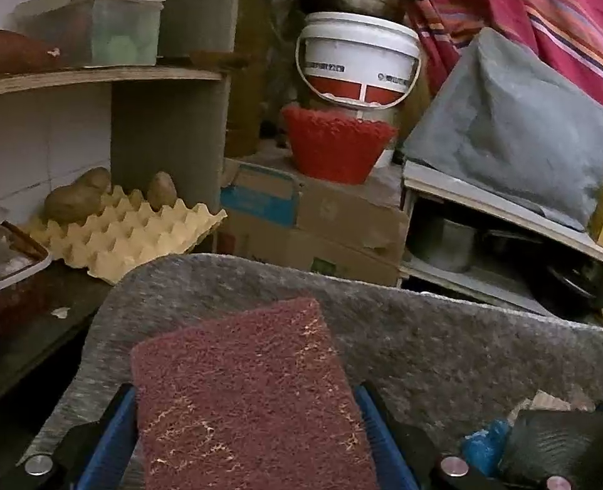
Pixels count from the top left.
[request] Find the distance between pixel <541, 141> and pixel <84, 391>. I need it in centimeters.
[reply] 88.5 cm.
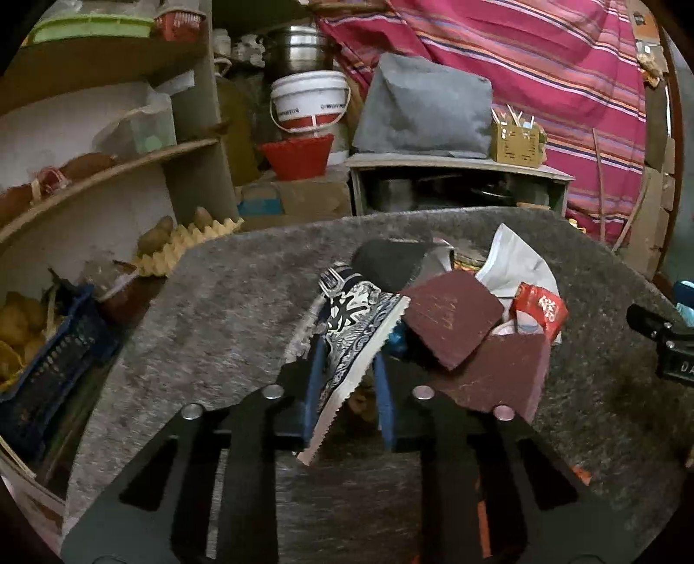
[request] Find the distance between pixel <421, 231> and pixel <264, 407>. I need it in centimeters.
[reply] 35.7 cm.
